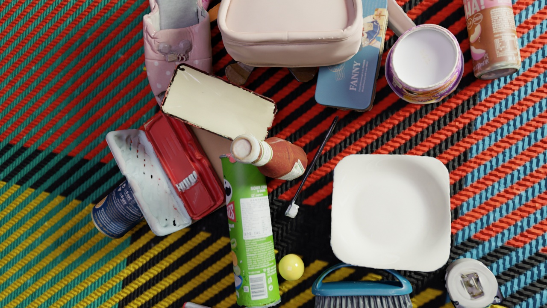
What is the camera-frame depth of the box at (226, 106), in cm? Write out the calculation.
Edges: (168, 86), (271, 127)
Actual span across the line of sight ≈ 17.3 cm
Span in pixels = √((271 − 168)² + (127 − 86)²) = 111 px
Focal length ≈ 390 px
Depth = focal length × actual span ÷ span in pixels = 390 × 17.3 ÷ 111 = 60.8 cm
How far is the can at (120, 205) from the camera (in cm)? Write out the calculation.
Edges: (94, 224), (133, 192)
Actual span across the line of sight ≈ 9.0 cm
Span in pixels = √((133 − 94)² + (224 − 192)²) = 50 px
Depth = focal length × actual span ÷ span in pixels = 390 × 9.0 ÷ 50 = 70.2 cm
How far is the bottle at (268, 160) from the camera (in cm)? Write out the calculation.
Edges: (231, 143), (305, 168)
Actual span across the line of sight ≈ 11.0 cm
Span in pixels = √((305 − 231)² + (168 − 143)²) = 78 px
Depth = focal length × actual span ÷ span in pixels = 390 × 11.0 ÷ 78 = 55.0 cm
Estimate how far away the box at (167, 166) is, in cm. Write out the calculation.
Edges: (156, 114), (205, 215)
Actual span across the line of sight ≈ 18.9 cm
Span in pixels = √((205 − 156)² + (215 − 114)²) = 112 px
Depth = focal length × actual span ÷ span in pixels = 390 × 18.9 ÷ 112 = 65.8 cm
